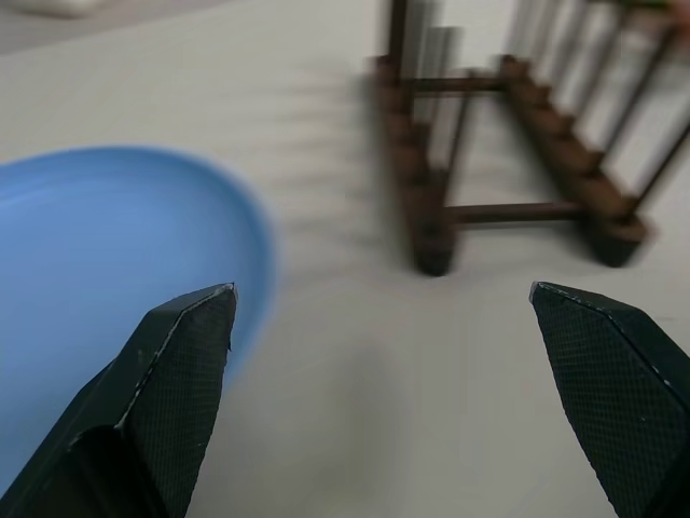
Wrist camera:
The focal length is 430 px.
### Which has the larger depth value, the spot at (390, 132) or the spot at (633, 315)? Return JSON.
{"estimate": "spot at (390, 132)"}

### what depth is the spot at (583, 345) at
I need it in cm. No need to be exact. Return JSON.
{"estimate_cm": 8}

### Along the viewing direction, how far away is the spot at (378, 383)? I need it in cm. No need to be exact. Return JSON.
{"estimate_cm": 16}

### how far away is the spot at (136, 427) from the camera in this shot
I need it in cm. No need to be exact. Return JSON.
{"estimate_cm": 6}

### Measure the straight-line distance from the spot at (390, 132) to the spot at (633, 315). I need it in cm. No need to be exact. Return JSON.
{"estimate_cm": 21}

### Compare the depth of the spot at (217, 273) and the spot at (539, 91). Which is farther? Return JSON.
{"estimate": "spot at (539, 91)"}

### how far the spot at (583, 345) from the spot at (378, 383)
I need it in cm. No need to be exact. Return JSON.
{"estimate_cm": 9}

### For the log: distance between the spot at (539, 91) and the spot at (217, 273)? I need it in cm. No need to be exact. Return JSON.
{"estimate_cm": 25}

